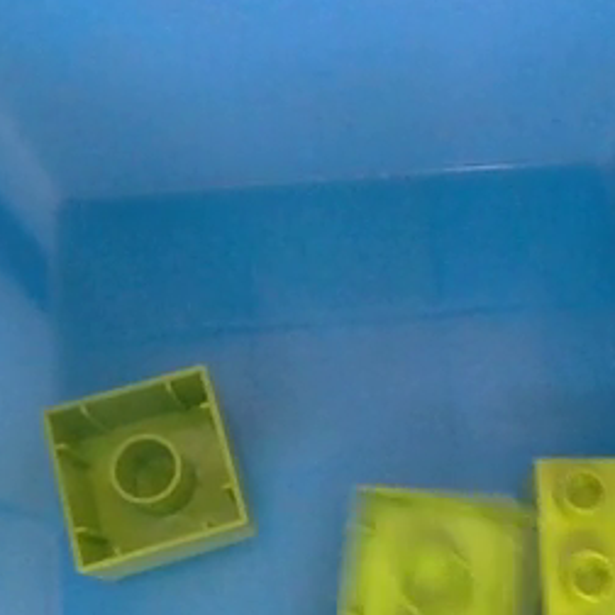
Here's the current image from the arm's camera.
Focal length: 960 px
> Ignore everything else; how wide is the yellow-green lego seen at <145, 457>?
3.2cm
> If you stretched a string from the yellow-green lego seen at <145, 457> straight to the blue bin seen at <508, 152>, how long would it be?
10.1cm
